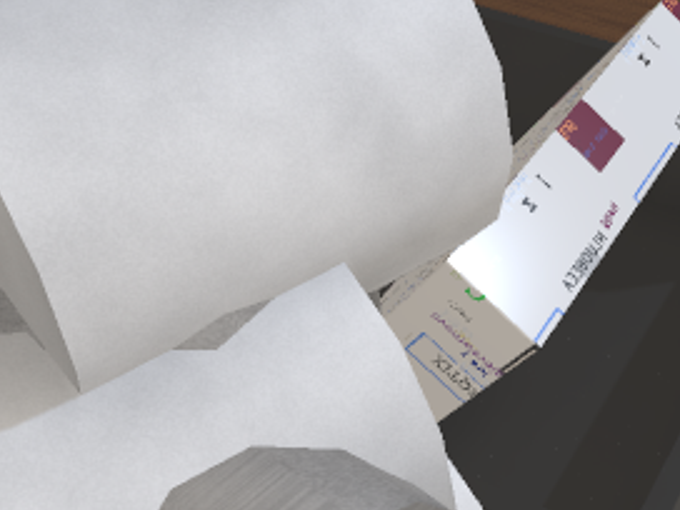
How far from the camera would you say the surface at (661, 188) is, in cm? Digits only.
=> 86.4
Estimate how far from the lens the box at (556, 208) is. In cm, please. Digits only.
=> 59.6
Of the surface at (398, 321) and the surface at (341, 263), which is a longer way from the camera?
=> surface at (398, 321)
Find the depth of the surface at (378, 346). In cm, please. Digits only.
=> 27.6
